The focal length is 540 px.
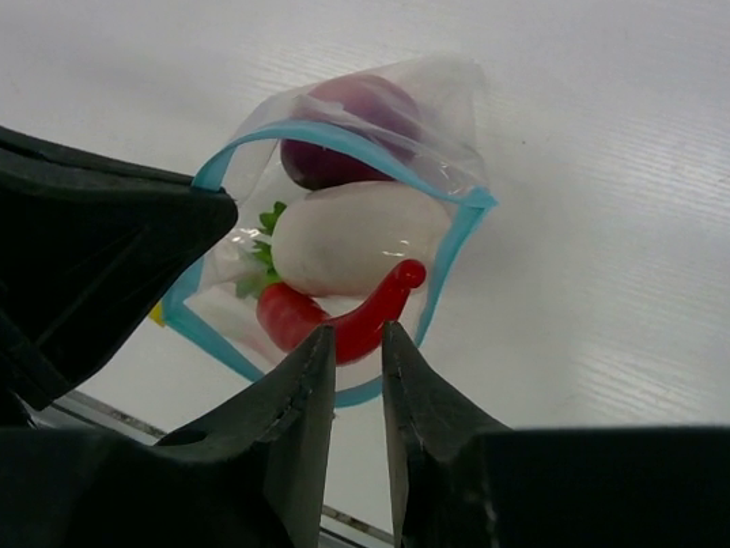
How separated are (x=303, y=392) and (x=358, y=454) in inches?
11.77

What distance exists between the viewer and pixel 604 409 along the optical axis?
0.323 meters

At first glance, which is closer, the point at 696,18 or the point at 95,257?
the point at 95,257

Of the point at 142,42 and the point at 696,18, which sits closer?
the point at 696,18

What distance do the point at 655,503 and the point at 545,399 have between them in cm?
32.3

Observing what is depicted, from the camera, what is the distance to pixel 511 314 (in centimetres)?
33.0

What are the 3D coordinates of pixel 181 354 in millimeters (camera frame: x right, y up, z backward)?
(-136, -59, -401)

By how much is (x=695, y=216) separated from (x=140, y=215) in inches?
11.19

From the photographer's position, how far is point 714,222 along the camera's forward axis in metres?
0.291

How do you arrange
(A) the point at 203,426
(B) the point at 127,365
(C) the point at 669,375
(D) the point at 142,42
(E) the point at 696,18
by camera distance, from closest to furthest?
(A) the point at 203,426, (E) the point at 696,18, (C) the point at 669,375, (D) the point at 142,42, (B) the point at 127,365

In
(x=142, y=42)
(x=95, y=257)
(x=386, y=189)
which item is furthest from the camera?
(x=142, y=42)

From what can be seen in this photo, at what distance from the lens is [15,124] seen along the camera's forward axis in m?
0.411

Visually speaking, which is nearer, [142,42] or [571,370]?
[571,370]

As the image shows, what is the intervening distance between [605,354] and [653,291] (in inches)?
1.80

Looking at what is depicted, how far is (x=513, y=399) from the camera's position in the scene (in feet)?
1.108

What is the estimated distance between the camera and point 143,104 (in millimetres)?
377

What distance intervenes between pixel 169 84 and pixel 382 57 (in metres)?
0.152

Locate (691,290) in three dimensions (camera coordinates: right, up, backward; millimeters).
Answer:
(186, -9, -300)

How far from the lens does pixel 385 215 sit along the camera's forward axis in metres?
0.234

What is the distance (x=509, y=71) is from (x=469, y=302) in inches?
5.50

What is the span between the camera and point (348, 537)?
1.269ft

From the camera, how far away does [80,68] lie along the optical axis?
387mm

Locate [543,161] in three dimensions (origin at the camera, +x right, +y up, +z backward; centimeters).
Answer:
(10.4, 6.6, -31.1)
